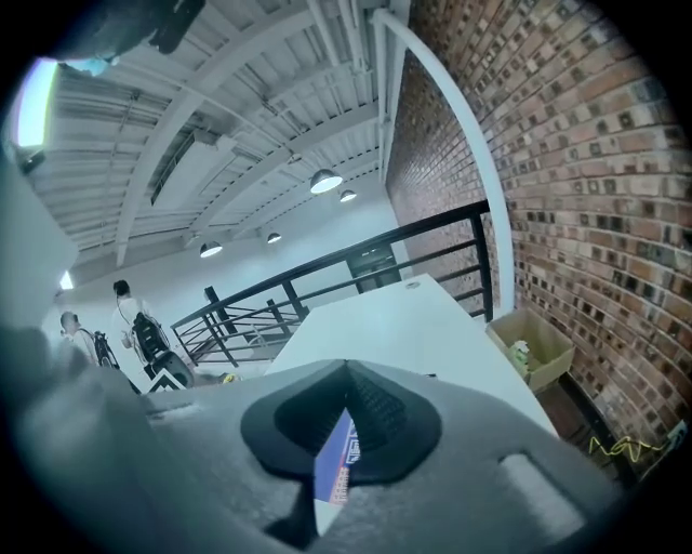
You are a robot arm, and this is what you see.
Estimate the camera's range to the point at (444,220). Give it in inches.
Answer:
Approximately 34.7 inches.
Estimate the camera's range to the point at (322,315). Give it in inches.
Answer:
Approximately 29.3 inches.
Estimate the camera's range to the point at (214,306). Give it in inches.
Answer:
Approximately 56.9 inches.
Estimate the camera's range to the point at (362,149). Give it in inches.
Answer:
Approximately 140.9 inches.
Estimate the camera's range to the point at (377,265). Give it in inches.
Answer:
Approximately 267.6 inches.
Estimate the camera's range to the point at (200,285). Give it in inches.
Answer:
Approximately 144.2 inches.
